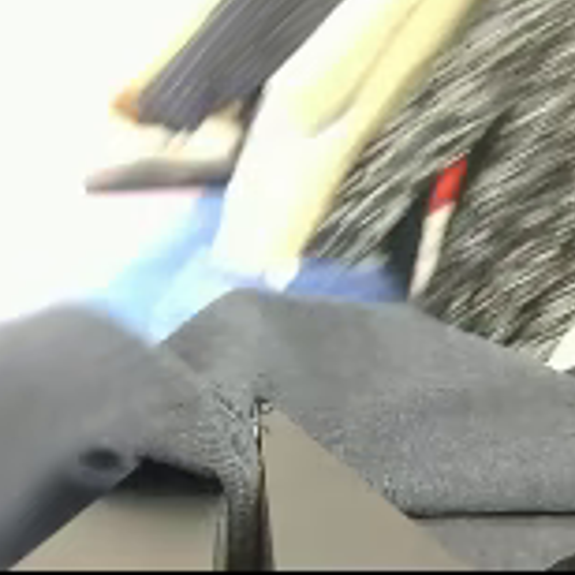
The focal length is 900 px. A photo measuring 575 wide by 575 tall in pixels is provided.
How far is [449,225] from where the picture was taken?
1.02 metres

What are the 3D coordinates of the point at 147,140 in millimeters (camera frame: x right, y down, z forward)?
(-189, -200, 1201)

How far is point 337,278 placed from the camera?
1087mm

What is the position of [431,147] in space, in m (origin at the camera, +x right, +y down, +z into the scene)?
(0.156, -0.153, 0.988)

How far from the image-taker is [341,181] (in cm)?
103.8

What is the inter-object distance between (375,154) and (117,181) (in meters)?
0.37

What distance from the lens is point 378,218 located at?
104.1 cm

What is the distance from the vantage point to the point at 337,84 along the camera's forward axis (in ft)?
3.26

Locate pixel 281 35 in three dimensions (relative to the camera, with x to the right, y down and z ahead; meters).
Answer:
(-0.006, -0.296, 1.050)

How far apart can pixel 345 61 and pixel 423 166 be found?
0.14 m

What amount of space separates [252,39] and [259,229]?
228 millimetres

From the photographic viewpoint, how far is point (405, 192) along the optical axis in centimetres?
102.0

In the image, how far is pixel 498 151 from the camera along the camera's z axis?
3.204ft

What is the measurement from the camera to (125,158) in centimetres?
122.2

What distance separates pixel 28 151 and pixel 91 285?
24.2cm

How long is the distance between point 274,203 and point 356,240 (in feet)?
0.36

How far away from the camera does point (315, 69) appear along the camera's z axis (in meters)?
1.00

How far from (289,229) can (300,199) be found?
4.1 centimetres
